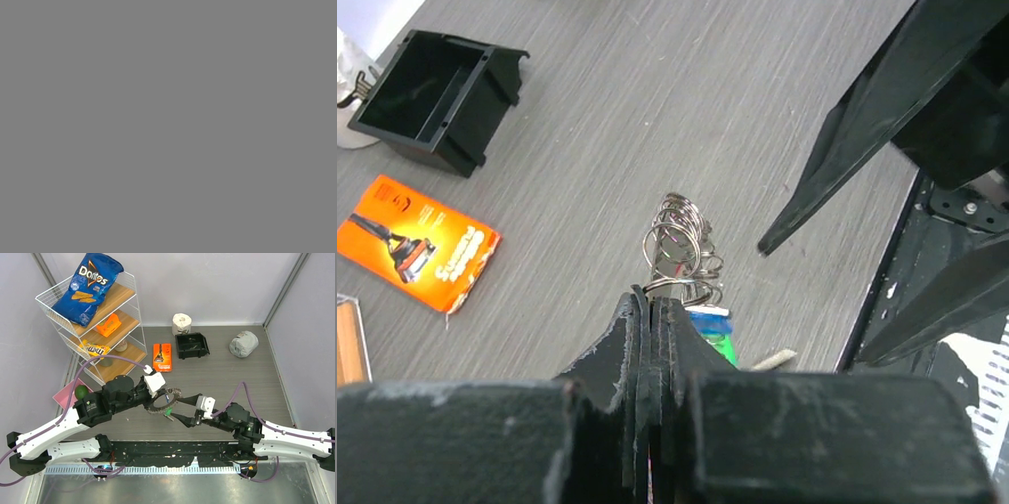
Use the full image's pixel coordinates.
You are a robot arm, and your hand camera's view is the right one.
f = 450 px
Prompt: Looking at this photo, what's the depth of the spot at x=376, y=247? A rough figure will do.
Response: around 49 cm

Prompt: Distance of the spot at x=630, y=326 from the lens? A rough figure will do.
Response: around 11 cm

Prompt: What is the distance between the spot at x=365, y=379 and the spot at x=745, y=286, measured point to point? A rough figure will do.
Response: around 40 cm

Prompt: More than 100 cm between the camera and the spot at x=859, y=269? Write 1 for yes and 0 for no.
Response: 0

